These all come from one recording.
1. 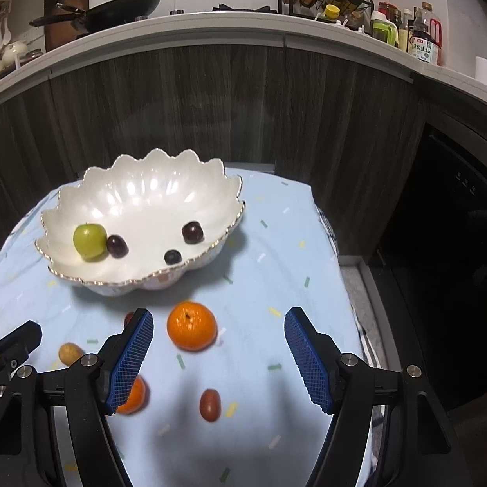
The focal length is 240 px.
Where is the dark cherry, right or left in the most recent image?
left
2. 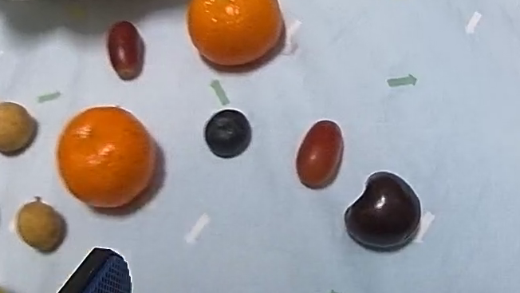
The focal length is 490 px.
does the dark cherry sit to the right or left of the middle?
right
